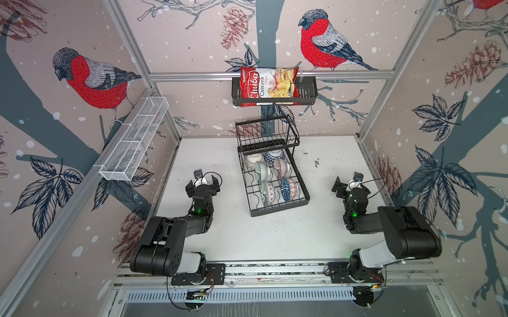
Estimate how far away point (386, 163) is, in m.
1.035
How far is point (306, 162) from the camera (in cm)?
110.7
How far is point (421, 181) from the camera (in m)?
0.805
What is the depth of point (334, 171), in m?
1.068
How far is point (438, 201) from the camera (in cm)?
73.4
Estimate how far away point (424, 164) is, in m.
0.790
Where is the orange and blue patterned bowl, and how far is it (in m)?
(271, 155), 1.048 m
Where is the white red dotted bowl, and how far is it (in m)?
(253, 159), 1.033 m
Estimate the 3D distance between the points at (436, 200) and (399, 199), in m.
0.212
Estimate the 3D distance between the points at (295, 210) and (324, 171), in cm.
29.9
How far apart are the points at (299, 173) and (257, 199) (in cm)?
24.6
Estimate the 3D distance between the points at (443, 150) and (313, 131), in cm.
65.4
